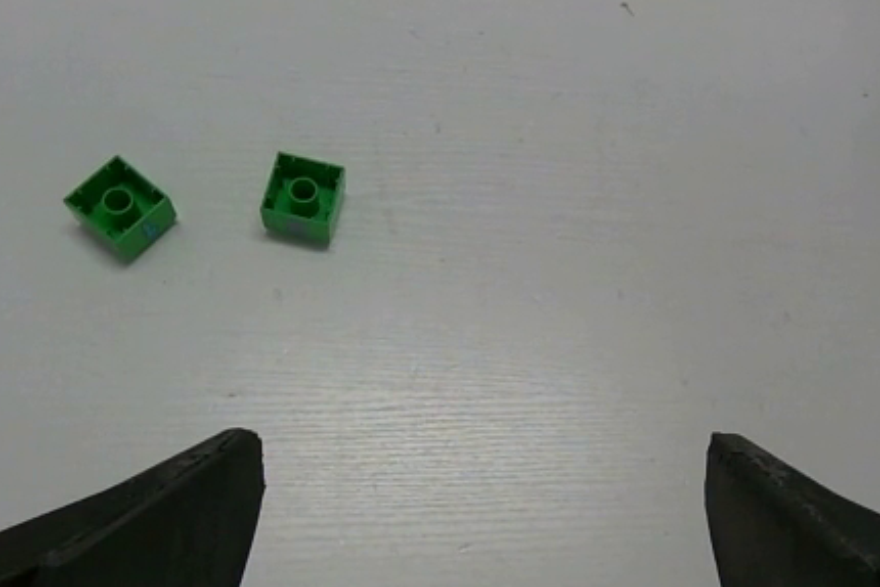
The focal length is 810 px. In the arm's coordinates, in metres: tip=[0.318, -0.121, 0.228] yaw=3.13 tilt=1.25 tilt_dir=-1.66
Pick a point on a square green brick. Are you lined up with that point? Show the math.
Square green brick: at (117, 205)
Spot straight below the gripper: (393, 570)
Gap right in the image ~ -0.134 m
Gap up in the image ~ 0.155 m
Image right, in the arm's axes = (cos(yaw), sin(yaw)) = (cos(3.13), sin(3.13)) = (-1.000, 0.012)
Image up, in the arm's axes = (-sin(yaw), cos(yaw)) = (-0.012, -1.000)
Move = gap right * image right + gap up * image up = -0.134 * (-1.000, 0.012) + 0.155 * (-0.012, -1.000) = (0.132, -0.157) m
New position = tip + move = (0.318, -0.121) + (0.132, -0.157) = (0.450, -0.278) m
Length of the move = sqrt(0.132**2 + (-0.157)**2) = 0.205 m
Lined up (within 0.02 m)? 0.205 >= 0.02, so no
